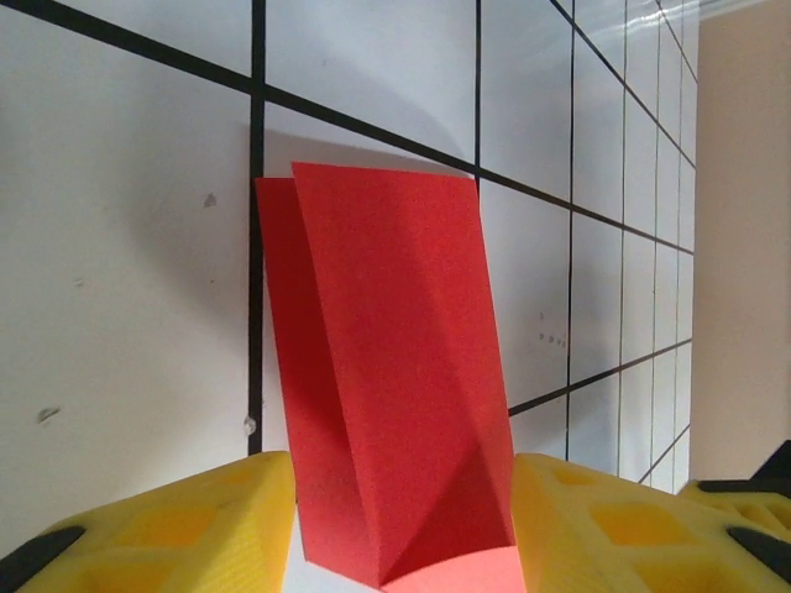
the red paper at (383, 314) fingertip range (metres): 0.044
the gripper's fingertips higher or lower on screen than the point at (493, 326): lower
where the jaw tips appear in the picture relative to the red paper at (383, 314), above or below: below
